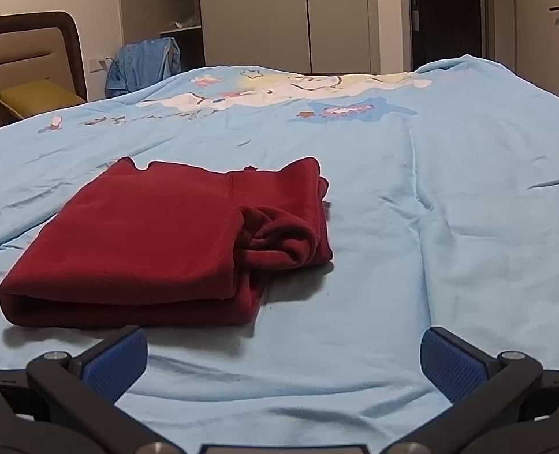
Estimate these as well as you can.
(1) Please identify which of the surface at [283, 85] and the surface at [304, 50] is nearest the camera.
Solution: the surface at [283, 85]
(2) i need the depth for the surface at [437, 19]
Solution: around 375 centimetres
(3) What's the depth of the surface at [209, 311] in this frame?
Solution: around 28 centimetres
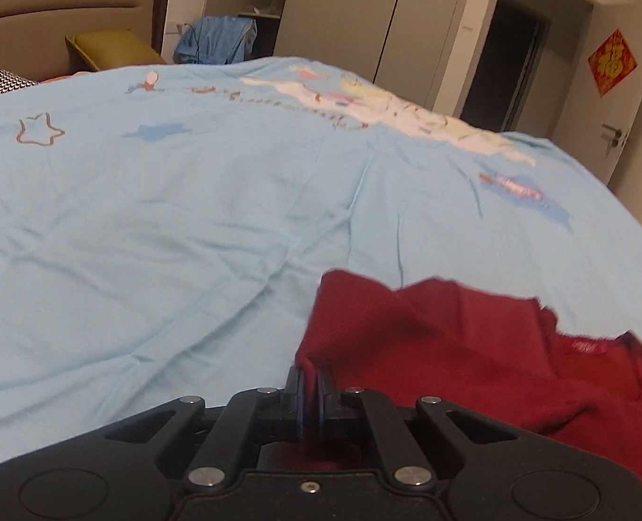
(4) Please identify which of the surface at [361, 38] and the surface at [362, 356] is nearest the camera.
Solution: the surface at [362, 356]
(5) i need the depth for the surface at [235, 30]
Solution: around 201 centimetres
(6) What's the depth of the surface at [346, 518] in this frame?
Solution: around 5 centimetres
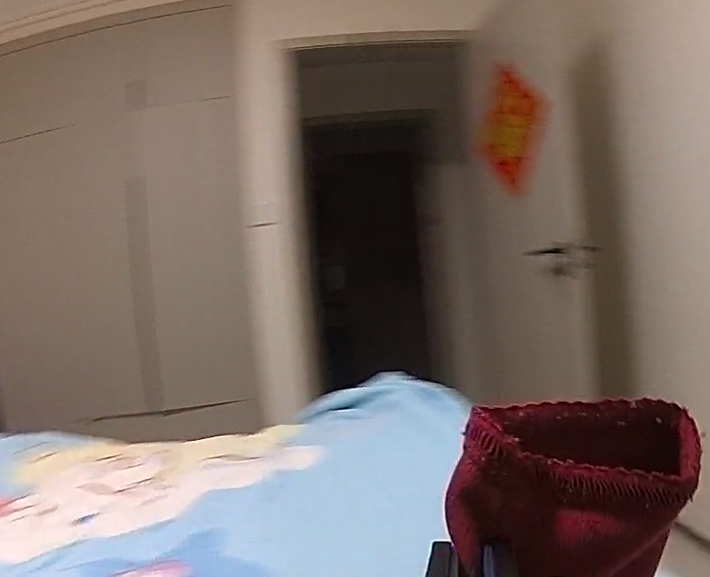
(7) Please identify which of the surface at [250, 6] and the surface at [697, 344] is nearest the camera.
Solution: the surface at [697, 344]
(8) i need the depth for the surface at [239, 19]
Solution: around 284 centimetres
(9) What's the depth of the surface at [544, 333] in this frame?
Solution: around 234 centimetres
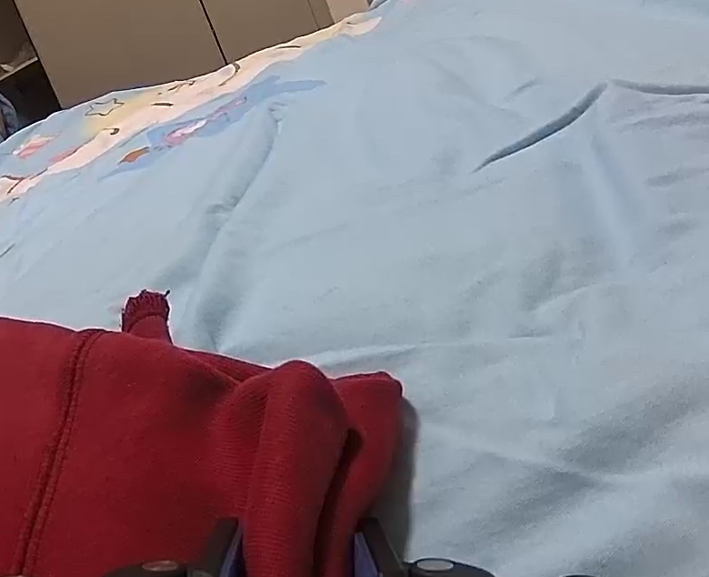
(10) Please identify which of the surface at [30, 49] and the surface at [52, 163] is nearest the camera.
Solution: the surface at [52, 163]
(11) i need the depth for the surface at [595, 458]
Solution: around 14 centimetres
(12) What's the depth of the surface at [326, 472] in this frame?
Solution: around 14 centimetres
